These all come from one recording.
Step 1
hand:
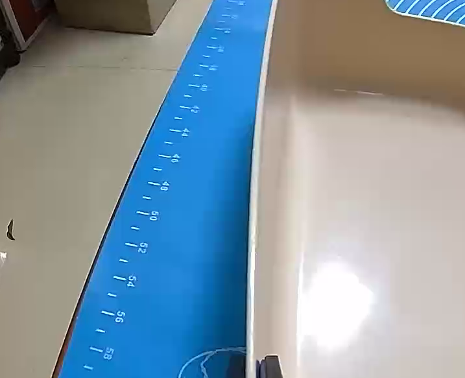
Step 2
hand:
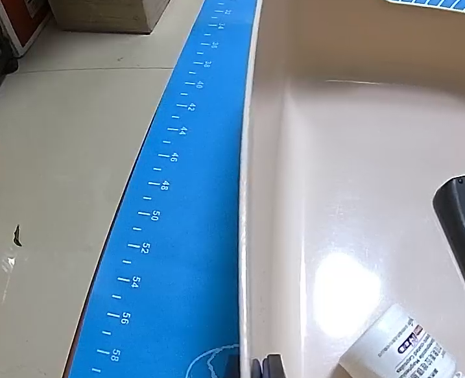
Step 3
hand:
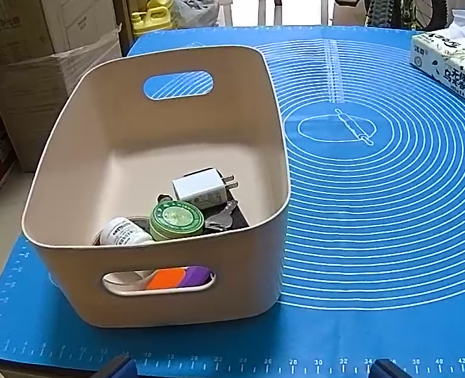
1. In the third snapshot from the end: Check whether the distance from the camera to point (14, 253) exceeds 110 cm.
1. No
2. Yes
1
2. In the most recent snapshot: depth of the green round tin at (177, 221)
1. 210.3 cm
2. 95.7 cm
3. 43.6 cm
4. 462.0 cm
3
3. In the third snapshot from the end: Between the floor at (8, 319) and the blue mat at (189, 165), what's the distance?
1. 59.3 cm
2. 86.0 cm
1
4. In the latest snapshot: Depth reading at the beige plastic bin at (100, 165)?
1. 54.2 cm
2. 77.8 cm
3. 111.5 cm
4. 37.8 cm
1
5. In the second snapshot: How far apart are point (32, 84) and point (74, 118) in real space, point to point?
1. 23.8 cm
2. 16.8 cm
2
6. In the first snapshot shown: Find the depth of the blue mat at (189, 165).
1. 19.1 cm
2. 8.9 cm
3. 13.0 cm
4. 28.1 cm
4
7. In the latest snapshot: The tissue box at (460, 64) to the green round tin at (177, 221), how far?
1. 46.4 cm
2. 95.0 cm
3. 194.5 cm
1
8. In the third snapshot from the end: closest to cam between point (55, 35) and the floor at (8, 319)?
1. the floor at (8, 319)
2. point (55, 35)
1
